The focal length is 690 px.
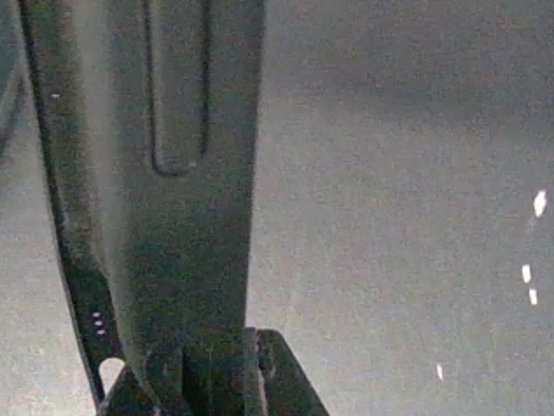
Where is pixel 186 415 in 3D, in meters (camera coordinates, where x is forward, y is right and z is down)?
(0.072, -0.010, 0.021)

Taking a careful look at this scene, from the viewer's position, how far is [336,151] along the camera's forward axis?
0.222 metres

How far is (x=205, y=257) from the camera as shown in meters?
0.060

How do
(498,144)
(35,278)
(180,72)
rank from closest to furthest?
(180,72)
(498,144)
(35,278)

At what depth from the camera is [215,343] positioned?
0.068m

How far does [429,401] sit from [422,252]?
0.044 meters

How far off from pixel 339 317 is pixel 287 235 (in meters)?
0.030

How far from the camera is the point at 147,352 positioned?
0.067 m

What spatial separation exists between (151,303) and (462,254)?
0.553ft

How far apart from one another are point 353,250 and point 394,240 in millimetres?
13

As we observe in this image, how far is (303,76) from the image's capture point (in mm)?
224

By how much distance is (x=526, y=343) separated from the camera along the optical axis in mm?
215

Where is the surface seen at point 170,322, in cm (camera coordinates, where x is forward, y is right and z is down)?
(6.4, -1.0, 1.1)

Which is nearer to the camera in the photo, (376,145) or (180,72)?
(180,72)

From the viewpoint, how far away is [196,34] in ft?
0.160

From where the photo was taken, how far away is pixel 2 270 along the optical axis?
0.239 m

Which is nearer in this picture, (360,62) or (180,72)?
(180,72)

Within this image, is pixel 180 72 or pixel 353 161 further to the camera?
pixel 353 161

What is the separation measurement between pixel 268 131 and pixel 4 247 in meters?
0.104

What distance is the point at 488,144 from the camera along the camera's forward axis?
0.216 m

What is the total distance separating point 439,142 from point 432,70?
0.023 metres

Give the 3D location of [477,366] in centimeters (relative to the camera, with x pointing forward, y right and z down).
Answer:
(21.7, 5.9, 4.6)

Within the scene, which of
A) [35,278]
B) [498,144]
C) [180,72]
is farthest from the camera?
[35,278]
